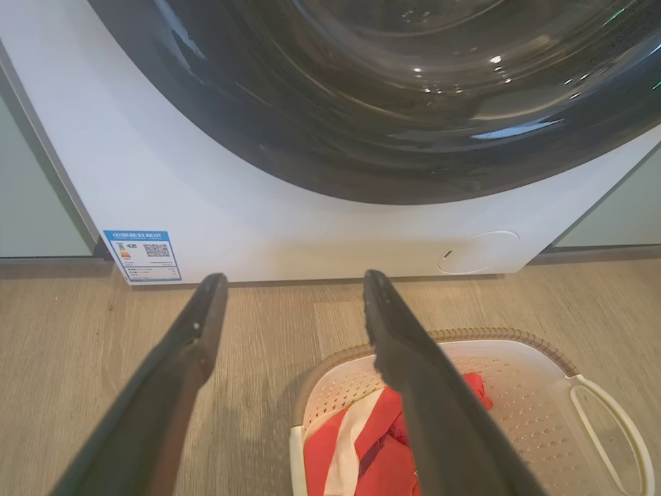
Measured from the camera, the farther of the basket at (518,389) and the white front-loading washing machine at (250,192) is the basket.
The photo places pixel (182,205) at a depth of 332 mm.
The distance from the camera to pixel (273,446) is 392 mm.
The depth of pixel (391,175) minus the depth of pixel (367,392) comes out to -90 mm.
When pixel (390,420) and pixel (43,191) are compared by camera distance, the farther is pixel (390,420).
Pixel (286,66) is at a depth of 230 mm.
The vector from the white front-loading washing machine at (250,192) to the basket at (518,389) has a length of 365 mm.
